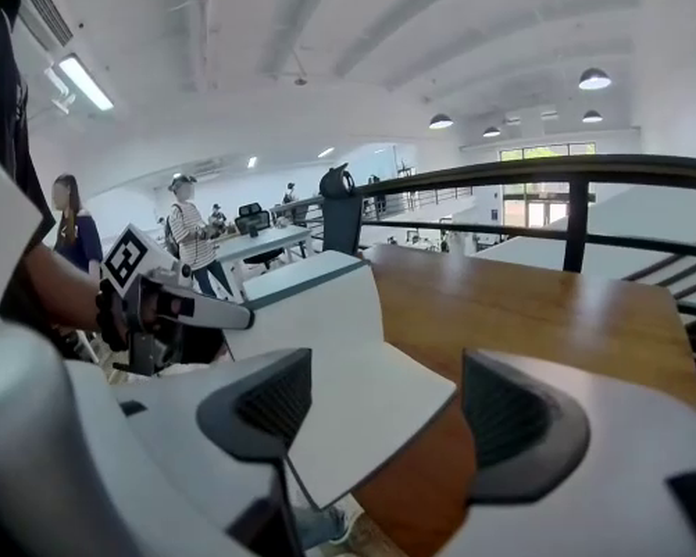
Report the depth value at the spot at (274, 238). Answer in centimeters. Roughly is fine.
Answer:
~181 cm
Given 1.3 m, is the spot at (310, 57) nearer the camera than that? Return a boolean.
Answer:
False
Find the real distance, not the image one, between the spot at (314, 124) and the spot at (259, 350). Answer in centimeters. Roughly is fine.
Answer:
~506 cm
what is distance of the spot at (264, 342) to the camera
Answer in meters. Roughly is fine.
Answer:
~0.25 m
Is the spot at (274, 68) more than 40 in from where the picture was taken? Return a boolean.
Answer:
True
